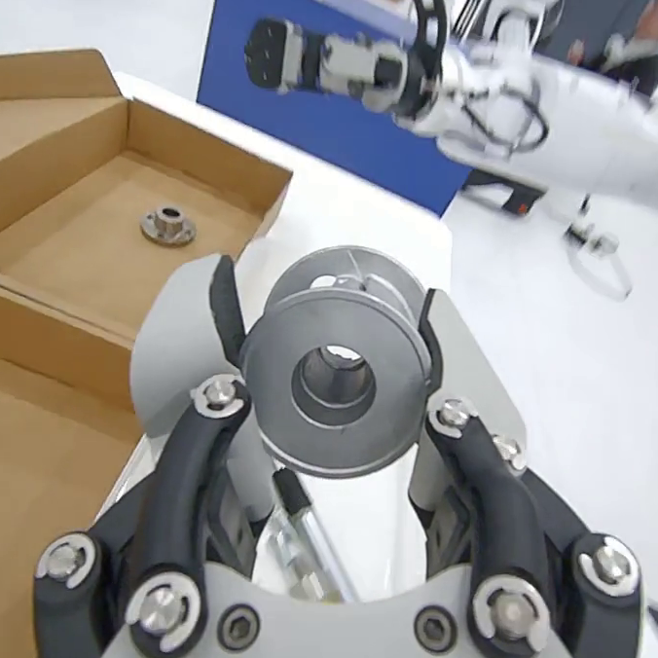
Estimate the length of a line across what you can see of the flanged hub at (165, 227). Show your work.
Physical span: about 5.4 cm
Edge pixels: (141, 227), (195, 227)
Span in pixels = 195 - 141 = 54 px
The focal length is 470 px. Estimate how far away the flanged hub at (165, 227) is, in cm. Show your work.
Depth = focal length * physical span / span in pixels = 470 * 5.4 / 54 = 47.0 cm
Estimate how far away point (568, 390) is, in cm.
172.0
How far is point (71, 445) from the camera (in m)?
0.30
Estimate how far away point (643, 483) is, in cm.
151.8
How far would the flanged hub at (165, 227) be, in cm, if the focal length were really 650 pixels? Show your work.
Depth = focal length * physical span / span in pixels = 650 * 5.4 / 54 = 65.0 cm
